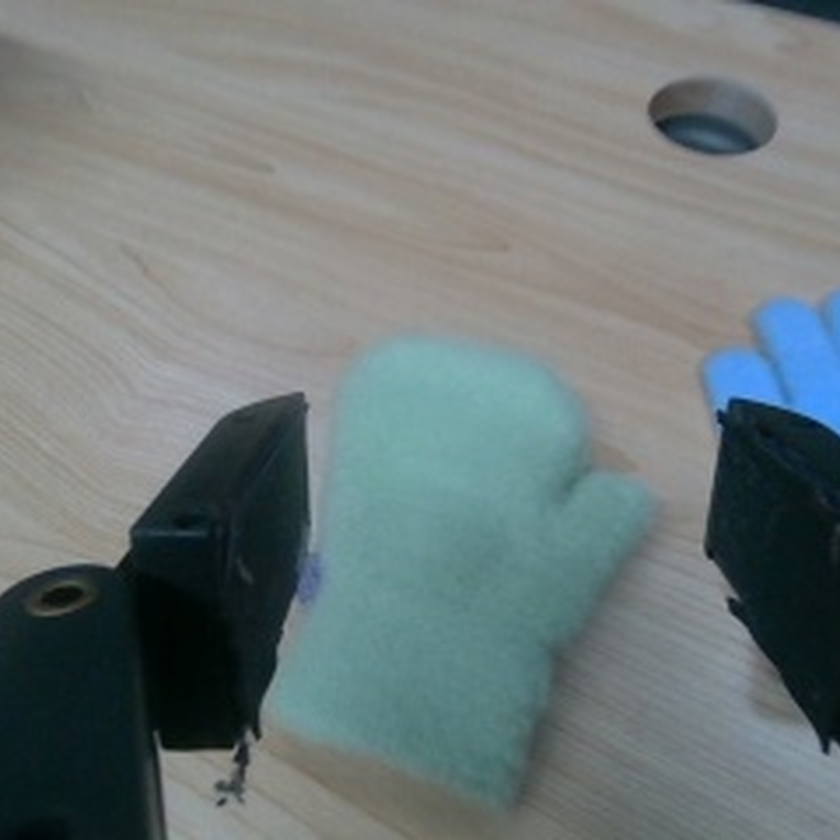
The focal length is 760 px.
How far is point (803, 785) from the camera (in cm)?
17.0
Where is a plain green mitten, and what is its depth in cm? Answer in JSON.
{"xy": [481, 530], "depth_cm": 18.4}
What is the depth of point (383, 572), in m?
0.181
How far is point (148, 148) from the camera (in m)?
0.297
